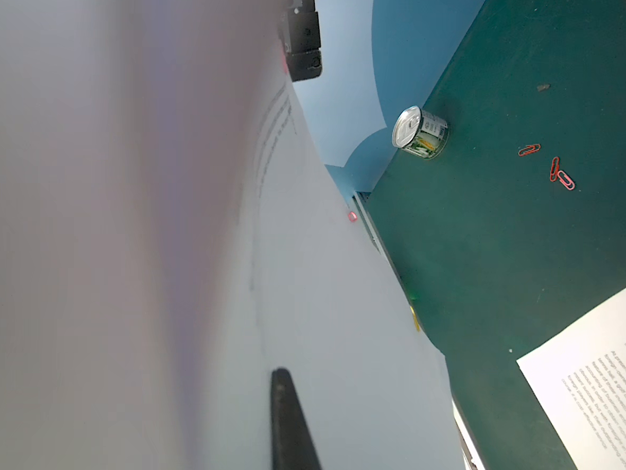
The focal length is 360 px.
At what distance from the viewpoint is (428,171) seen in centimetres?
68.5

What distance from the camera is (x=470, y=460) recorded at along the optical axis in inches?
18.79

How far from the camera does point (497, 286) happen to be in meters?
0.499

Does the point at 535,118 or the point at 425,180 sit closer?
the point at 535,118

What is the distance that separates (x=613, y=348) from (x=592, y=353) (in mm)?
17

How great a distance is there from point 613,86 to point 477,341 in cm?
31.2

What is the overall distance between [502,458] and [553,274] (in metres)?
0.192

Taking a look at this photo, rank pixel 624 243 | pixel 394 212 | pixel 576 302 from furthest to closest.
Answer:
pixel 394 212
pixel 576 302
pixel 624 243

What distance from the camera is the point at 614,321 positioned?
0.381m

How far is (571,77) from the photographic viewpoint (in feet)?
1.560

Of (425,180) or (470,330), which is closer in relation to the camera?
(470,330)

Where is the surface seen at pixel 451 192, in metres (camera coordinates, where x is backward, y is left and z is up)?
(-0.614, -0.219, 0.068)

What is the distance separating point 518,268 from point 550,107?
0.647 feet

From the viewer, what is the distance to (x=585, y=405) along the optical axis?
388mm

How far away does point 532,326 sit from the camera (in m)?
0.449

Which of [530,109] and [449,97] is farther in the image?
[449,97]

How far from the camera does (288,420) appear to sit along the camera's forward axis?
7.9 centimetres

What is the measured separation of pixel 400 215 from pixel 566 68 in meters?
0.327

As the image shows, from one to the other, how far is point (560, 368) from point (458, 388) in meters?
0.133

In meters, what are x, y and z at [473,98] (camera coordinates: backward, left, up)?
(-0.626, -0.264, 0.217)

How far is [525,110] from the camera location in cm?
52.6

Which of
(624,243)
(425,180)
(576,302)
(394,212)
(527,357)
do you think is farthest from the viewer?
(394,212)

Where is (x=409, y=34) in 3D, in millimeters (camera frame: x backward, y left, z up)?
(-699, -185, 369)
